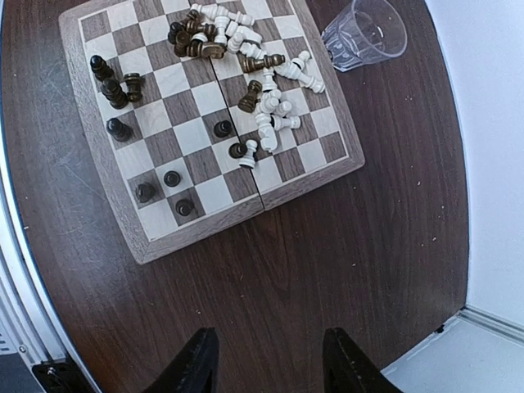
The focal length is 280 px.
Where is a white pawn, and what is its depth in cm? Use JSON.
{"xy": [248, 161], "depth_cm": 26.4}
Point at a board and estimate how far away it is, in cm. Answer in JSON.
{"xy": [190, 93], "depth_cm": 25.5}
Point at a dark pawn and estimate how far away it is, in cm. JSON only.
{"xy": [120, 131], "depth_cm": 20.5}
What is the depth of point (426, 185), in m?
0.410
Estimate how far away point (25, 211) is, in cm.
22.4
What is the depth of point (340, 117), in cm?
31.5
